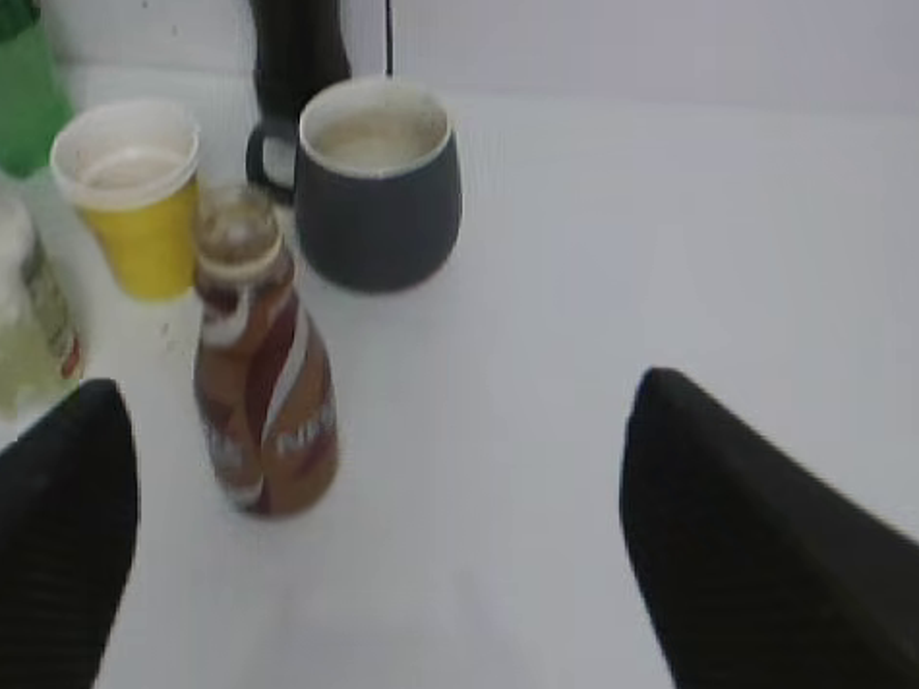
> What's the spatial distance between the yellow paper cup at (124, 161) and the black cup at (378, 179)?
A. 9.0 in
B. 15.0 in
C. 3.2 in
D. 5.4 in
D
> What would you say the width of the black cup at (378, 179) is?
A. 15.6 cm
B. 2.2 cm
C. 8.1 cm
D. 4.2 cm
C
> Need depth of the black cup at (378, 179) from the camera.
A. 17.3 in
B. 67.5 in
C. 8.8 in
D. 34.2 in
A
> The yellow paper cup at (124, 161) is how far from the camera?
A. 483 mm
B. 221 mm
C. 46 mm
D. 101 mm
A
